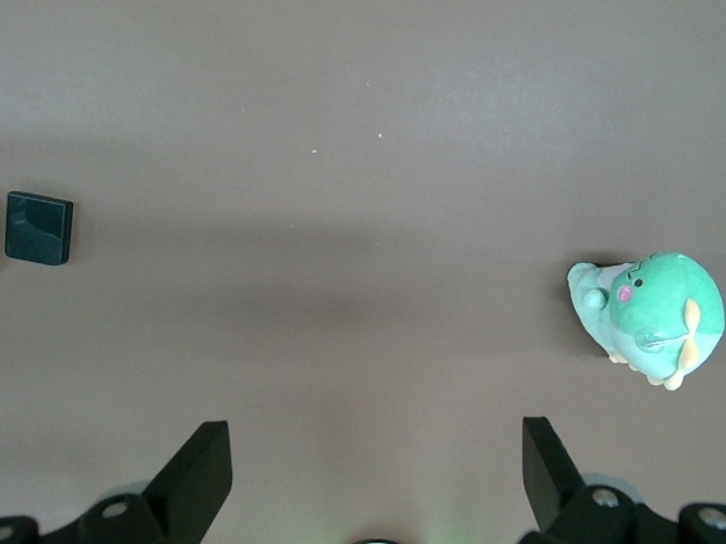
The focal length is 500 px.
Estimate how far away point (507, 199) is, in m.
0.613
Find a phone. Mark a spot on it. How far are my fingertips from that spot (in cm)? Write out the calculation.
Where the fingertips would meet: at (377, 427), depth ≈ 16.4 cm
Phone: at (39, 226), depth ≈ 61.0 cm
Forward = object depth - fingertip depth = 61.0 - 16.4 = 44.6 cm
Right of the fingertips ≈ -45.0 cm
Down from the fingertips ≈ -8.5 cm
Total distance = √(forward² + right² + down²) = √(44.6² + (-45.0)² + (-8.5)²) = 63.9 cm
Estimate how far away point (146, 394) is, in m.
0.673
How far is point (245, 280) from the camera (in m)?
0.640
